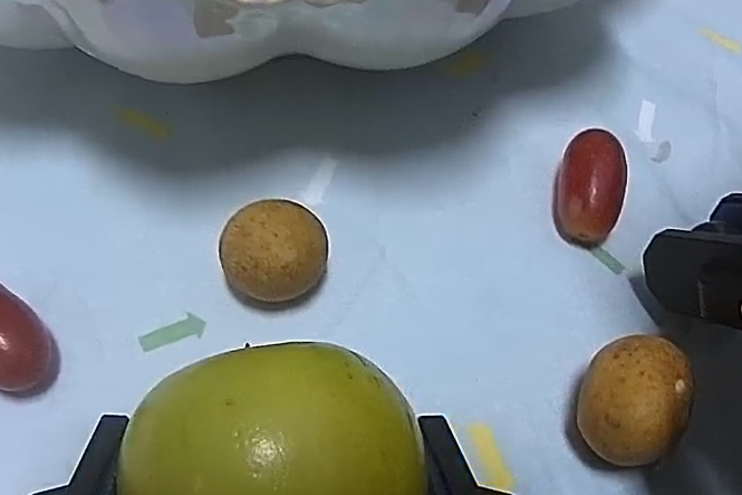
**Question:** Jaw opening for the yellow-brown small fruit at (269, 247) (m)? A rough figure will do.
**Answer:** 0.02

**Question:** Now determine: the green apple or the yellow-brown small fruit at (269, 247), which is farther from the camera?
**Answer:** yellow-brown small fruit

